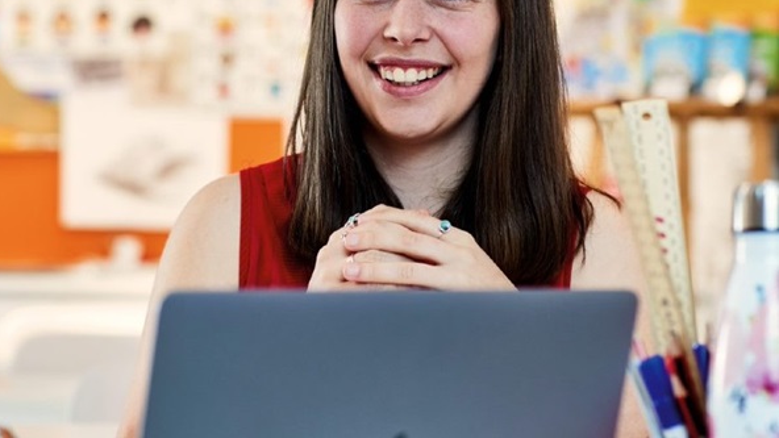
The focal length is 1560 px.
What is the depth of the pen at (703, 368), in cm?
114.1
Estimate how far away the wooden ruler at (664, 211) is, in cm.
116.0
